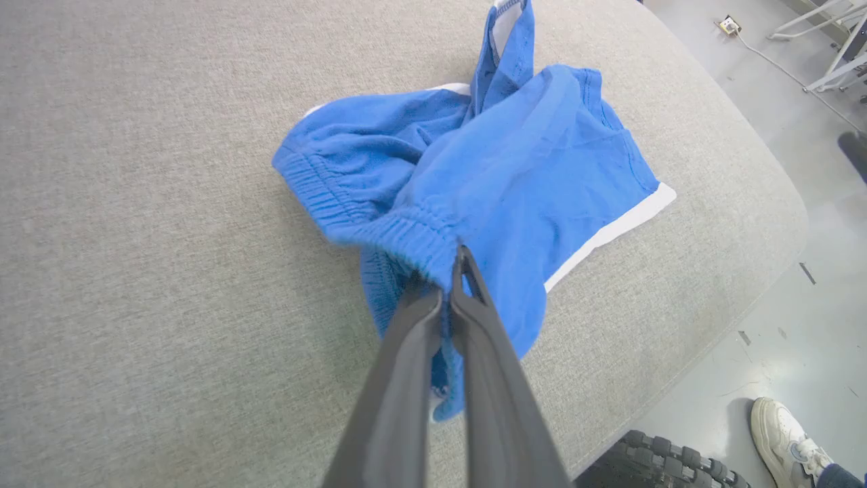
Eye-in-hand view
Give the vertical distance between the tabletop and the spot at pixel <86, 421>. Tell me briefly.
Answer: It's 0.0 cm up.
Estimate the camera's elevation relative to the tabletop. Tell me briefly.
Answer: The camera is at 18.8 cm.
